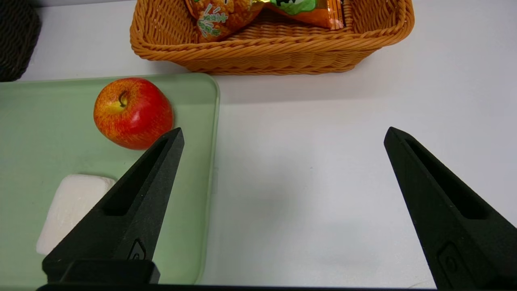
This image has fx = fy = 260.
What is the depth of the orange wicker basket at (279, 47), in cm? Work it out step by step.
Physical size ≈ 27.8 cm
Edges: (130, 37), (405, 37)
Size in pixels = 405 - 130 = 275 px
Depth = focal length * physical size / size in pixels = 260 * 27.8 / 275 = 26.3 cm
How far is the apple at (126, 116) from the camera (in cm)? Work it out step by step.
Physical size ≈ 7.3 cm
Edges: (104, 135), (159, 90)
Size in pixels = sqrt((159 - 104)^2 + (135 - 90)^2) = 71 px
Depth = focal length * physical size / size in pixels = 260 * 7.3 / 71 = 26.7 cm
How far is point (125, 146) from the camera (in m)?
0.289
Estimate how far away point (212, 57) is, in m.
0.265
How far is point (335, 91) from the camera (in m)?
0.328
